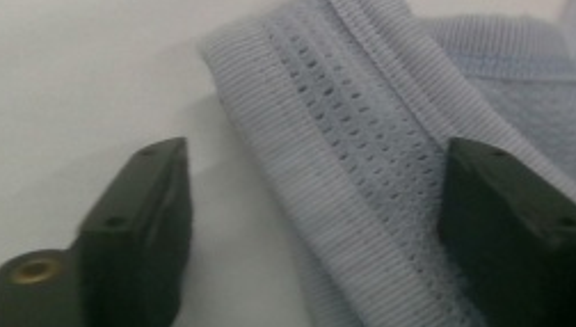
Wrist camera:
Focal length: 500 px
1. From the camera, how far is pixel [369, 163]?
Its depth is about 9.6 cm.
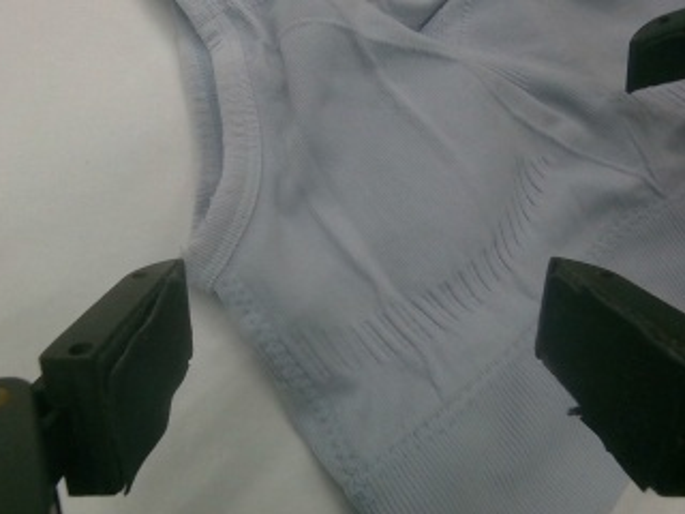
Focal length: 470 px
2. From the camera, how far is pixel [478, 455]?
Its depth is about 14.7 cm.
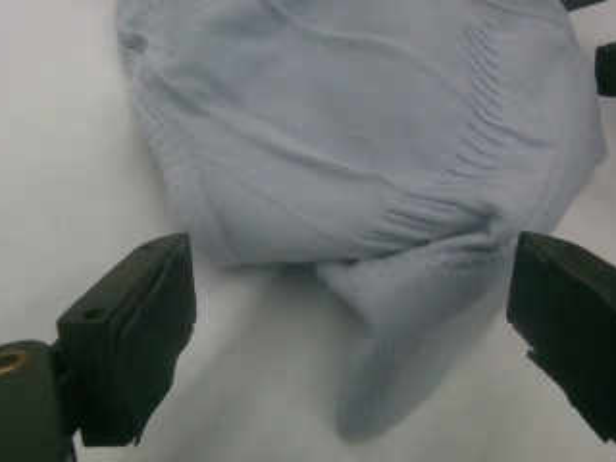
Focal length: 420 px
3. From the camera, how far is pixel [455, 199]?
Its depth is about 10.0 cm.
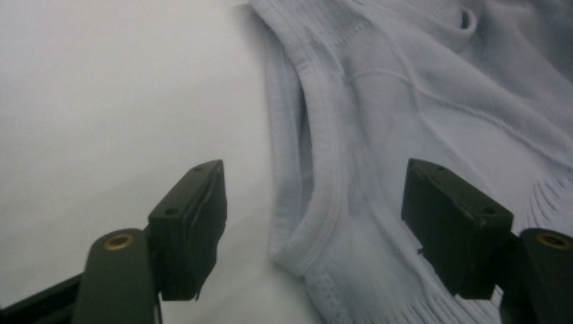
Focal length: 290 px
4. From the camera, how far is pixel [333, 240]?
Its depth is about 13.2 cm.
